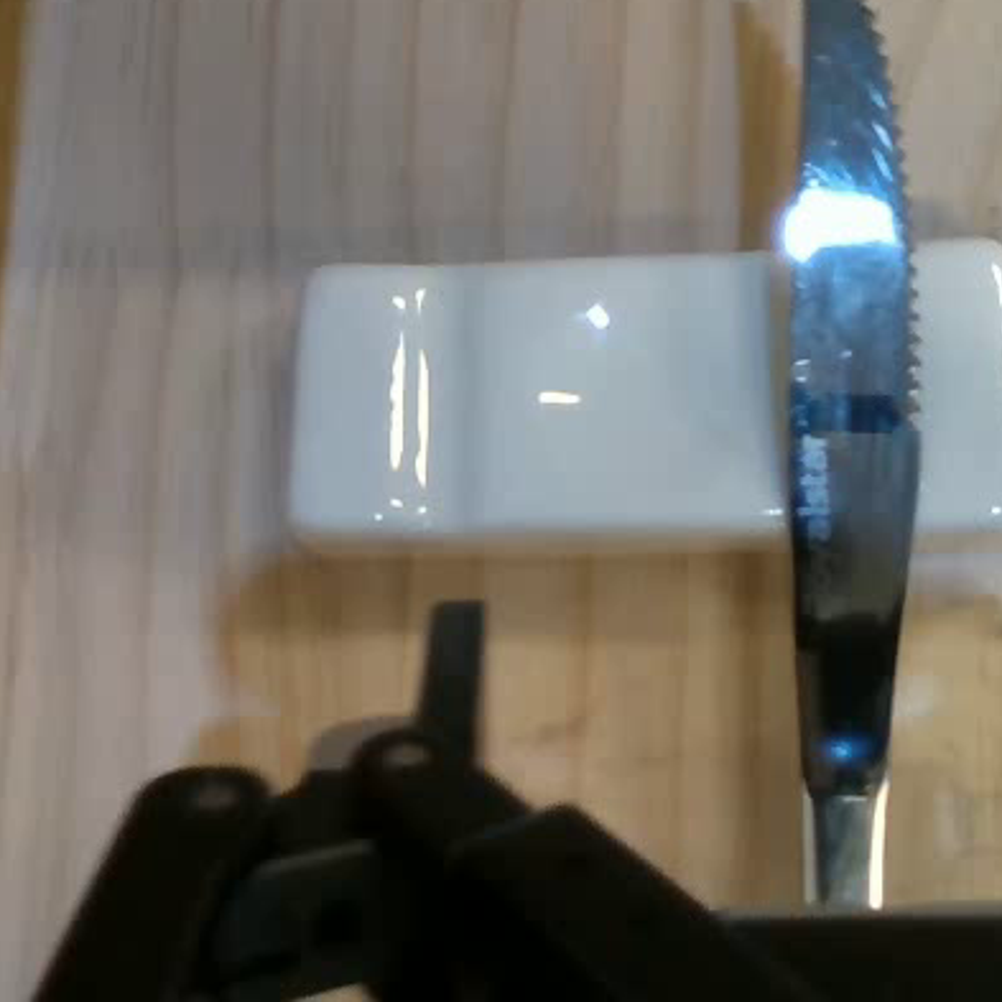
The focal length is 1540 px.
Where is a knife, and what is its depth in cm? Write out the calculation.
Location: (845, 442)
Opposite edges: (788, 407), (913, 404)
Span in the image = √((913 - 788)² + (407 - 404)²) = 125 px
Real span ≈ 1.7 cm
Distance = focal length · real span / span in the image = 1540 · 1.7 / 125 = 20.9 cm
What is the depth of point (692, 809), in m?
0.234
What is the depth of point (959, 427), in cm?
21.8
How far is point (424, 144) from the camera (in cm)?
25.4
